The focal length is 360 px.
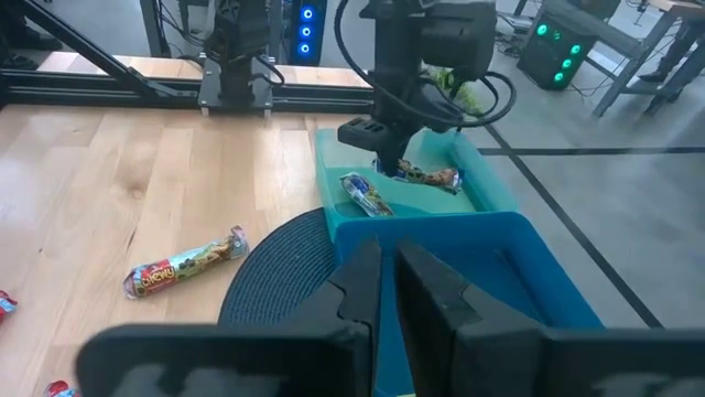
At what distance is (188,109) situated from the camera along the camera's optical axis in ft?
2.125

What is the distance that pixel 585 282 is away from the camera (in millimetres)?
1752

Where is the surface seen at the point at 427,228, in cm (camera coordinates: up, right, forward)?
(-4.2, 9.7, 45.5)

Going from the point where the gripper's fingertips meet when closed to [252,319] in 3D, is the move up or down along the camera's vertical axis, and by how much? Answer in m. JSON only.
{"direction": "down", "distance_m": 0.114}

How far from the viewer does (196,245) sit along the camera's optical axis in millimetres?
441

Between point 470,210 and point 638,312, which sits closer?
point 470,210

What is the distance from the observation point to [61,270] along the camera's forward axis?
15.21 inches

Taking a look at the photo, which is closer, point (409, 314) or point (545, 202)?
point (409, 314)

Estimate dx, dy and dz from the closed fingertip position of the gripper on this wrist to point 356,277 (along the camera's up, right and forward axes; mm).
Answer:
(1, -10, -33)

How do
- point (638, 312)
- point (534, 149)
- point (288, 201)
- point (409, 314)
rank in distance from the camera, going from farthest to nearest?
1. point (534, 149)
2. point (638, 312)
3. point (288, 201)
4. point (409, 314)

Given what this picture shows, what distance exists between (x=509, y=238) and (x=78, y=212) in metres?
0.568

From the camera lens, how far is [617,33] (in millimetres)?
3339

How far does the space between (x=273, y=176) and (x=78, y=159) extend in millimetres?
281

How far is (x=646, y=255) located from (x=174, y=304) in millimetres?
2457

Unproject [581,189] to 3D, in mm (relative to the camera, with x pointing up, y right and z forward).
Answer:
(48, 1545, 2371)

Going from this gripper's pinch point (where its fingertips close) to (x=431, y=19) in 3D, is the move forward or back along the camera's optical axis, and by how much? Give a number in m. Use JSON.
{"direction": "forward", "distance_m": 0.274}

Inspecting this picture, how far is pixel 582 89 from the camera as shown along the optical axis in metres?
3.664

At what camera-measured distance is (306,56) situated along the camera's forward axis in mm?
2852

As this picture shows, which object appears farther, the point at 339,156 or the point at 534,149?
the point at 534,149

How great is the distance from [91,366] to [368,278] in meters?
0.051

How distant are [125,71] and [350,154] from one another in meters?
0.398

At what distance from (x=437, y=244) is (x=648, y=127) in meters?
3.994

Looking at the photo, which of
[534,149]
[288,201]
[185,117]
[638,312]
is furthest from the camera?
[534,149]

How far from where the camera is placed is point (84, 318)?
1.163 feet

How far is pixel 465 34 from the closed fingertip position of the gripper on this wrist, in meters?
0.333

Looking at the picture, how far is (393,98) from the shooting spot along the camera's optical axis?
1.399 feet

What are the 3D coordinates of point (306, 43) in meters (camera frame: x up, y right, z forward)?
(1.201, -0.355, 2.784)
